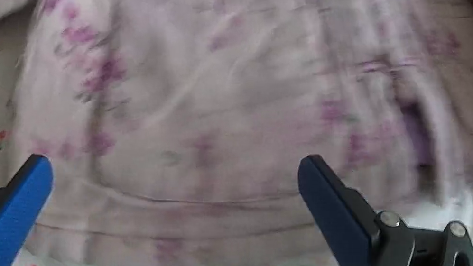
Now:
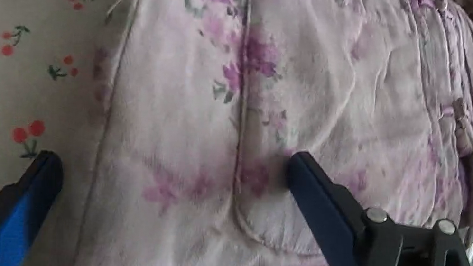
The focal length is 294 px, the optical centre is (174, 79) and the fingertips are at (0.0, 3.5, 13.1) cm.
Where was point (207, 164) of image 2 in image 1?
[69, 137]
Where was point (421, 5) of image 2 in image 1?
out of view
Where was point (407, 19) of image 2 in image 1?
out of view
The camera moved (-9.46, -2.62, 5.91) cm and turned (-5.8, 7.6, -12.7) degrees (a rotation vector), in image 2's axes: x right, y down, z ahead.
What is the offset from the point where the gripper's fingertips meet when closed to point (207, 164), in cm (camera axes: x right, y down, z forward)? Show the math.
In image 1: (69, 137)
Lens distortion: small
Without the rotation = (69, 137) rotated by (5.8, -7.6, 12.7) degrees = (17, 79)
Shift in x = 17 − 207 = -190 px
Pixels from centre = 17 − 174 = -157 px
Depth = (focal length × move right − pixels from centre × move ahead) ÷ shift = (294 × (-9.46) − (-157) × 5.91) ÷ (-190) = (-2781.24 − (-927.87)) ÷ (-190) = -1853.37 ÷ (-190) = 9.8 cm
Right of the camera = (x − centre x) × depth ÷ focal length = (207 − 174) × 9.8 ÷ 294 = 1.1 cm
Down from the camera = (y − centre y) × depth ÷ focal length = (164 − 79) × 9.8 ÷ 294 = 2.8 cm
Offset = (right, down, depth) − fingertips = (1.1, 2.8, 9.8) − (0.0, 3.5, 13.1) = (1.1, -0.7, -3.3) cm
Between the fingers? maybe
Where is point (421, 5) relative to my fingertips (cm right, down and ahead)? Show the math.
In image 1: out of view, so can't triangulate
Depth ≈ 17.4 cm
Right of the camera ≈ 20.6 cm
Down from the camera ≈ -6.1 cm
Offset = (right, down, depth) − fingertips = (20.6, -6.1, 17.4) − (0.0, 3.5, 13.1) = (20.6, -9.6, 4.3) cm
Between the fingers? no
